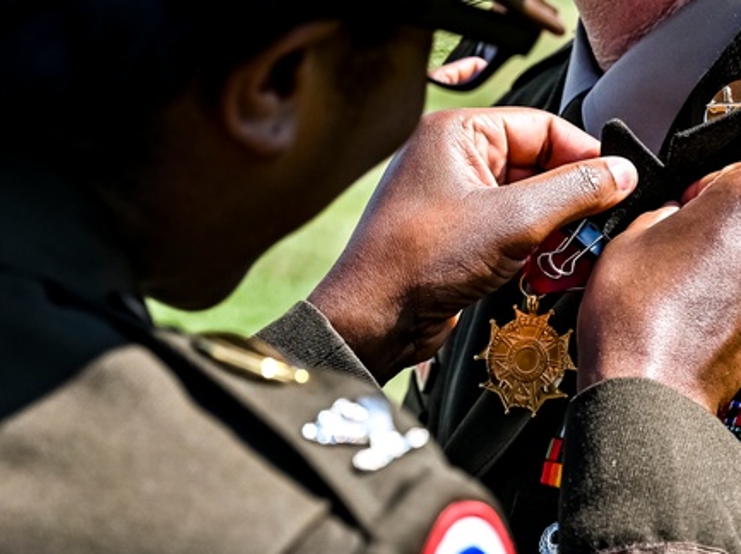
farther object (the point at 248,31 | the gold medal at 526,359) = gold medal at 526,359
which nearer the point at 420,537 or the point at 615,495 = point at 420,537
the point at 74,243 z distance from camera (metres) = 0.677
